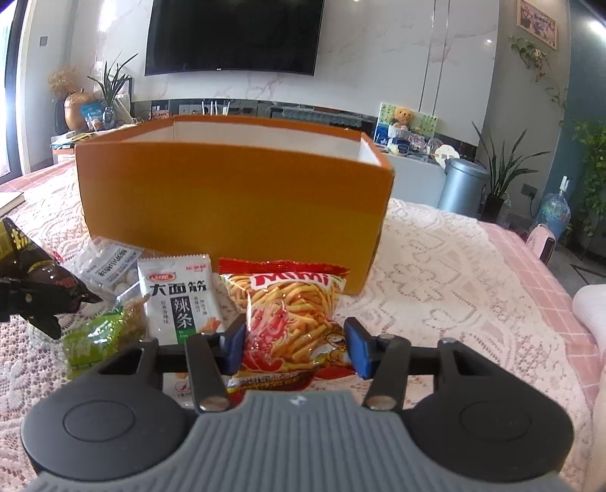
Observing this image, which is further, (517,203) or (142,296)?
(517,203)

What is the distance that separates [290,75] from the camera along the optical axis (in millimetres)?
1520

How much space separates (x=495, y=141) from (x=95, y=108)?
2935 millimetres

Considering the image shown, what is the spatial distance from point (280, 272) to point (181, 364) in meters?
0.074

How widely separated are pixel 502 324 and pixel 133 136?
0.470 m

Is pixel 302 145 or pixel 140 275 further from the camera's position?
pixel 302 145

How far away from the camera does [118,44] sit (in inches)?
54.49

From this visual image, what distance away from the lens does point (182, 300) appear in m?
0.188

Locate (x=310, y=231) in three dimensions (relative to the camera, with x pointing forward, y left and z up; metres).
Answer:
(0.217, -0.007, 0.019)

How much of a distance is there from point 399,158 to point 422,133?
336 millimetres

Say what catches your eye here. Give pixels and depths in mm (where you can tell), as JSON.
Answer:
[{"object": "white lace tablecloth", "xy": [447, 265]}, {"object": "red Mimi shrimp-stick bag", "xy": [290, 318], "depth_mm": 123}]

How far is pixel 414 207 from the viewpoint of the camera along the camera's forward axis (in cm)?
46.9

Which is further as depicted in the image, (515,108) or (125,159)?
(515,108)

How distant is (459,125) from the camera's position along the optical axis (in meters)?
1.525

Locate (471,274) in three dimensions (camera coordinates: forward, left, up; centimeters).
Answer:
(30.6, -21.1, -2.4)

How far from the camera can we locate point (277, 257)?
233mm

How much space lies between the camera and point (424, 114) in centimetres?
153.4

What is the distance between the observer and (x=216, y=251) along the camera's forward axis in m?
0.237
